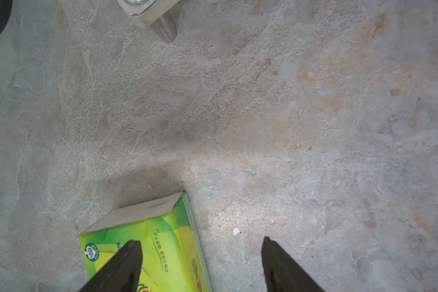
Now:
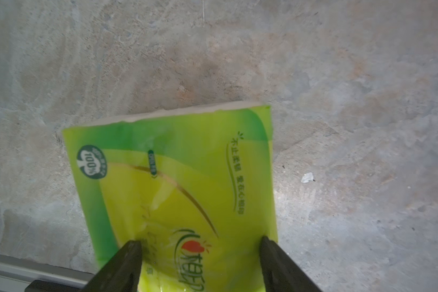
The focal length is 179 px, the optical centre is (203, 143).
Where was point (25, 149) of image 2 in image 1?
[54, 237]
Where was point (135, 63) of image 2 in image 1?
[120, 175]
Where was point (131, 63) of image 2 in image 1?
[118, 175]
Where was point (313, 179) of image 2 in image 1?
[239, 232]
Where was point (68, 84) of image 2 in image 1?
[81, 192]
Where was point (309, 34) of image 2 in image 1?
[213, 149]
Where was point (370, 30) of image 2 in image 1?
[245, 143]
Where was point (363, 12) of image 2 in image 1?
[238, 135]
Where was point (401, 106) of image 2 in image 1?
[275, 180]
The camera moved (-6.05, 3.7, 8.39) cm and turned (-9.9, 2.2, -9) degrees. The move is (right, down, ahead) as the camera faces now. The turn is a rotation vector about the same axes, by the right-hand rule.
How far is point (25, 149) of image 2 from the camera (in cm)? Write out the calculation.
Match in image 1: (54, 237)
Lens distortion: small, but non-square pixels can throw off triangulation
Depth ≈ 16.3 cm
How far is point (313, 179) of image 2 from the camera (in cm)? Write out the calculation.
Match in image 1: (239, 232)
Lens distortion: small, but non-square pixels can throw off triangulation
Depth ≈ 13.2 cm
